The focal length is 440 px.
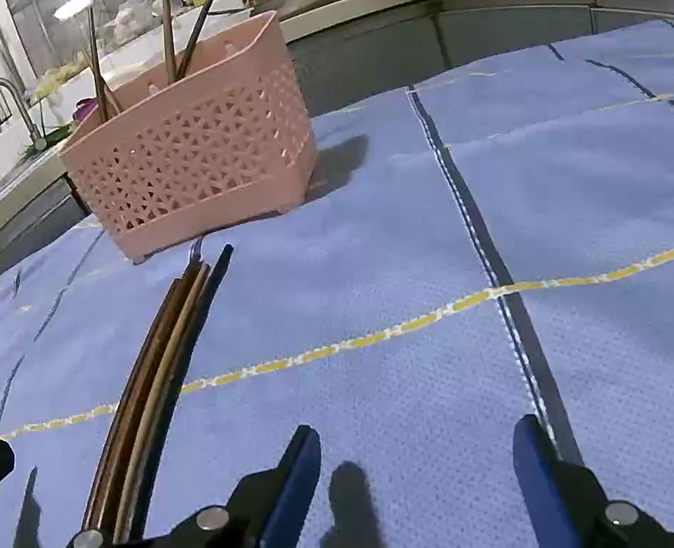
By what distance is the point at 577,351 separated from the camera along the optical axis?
12.2 centimetres

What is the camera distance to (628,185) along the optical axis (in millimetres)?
174

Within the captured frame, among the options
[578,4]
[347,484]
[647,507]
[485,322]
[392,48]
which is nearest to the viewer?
[647,507]

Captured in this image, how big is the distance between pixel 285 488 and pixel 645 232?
164 mm

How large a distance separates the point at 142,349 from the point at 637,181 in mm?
260

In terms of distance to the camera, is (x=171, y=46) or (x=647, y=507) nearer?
(x=647, y=507)

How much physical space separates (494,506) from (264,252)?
17.9 cm

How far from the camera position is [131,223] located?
29.0 cm

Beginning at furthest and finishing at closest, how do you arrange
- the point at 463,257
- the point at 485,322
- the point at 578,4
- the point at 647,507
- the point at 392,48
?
1. the point at 392,48
2. the point at 578,4
3. the point at 463,257
4. the point at 485,322
5. the point at 647,507

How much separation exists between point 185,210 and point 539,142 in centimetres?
22.4

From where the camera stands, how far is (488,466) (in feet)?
0.35

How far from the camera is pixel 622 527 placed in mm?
56

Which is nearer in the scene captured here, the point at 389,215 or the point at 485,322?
the point at 485,322

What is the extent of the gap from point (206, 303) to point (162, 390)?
0.184 ft

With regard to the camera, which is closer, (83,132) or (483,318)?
(483,318)

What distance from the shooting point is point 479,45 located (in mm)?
727

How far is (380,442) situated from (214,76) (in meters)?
0.20

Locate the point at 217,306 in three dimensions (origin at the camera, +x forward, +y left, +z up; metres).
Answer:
(0.220, 0.062, -0.015)

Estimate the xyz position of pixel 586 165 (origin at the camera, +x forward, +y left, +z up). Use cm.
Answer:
(19.8, -12.6, 6.0)

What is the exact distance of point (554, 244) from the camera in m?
0.16

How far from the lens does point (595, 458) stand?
9.5 cm

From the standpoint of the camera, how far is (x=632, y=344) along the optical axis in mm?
115

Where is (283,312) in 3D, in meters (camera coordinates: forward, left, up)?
(0.195, 0.024, -0.017)
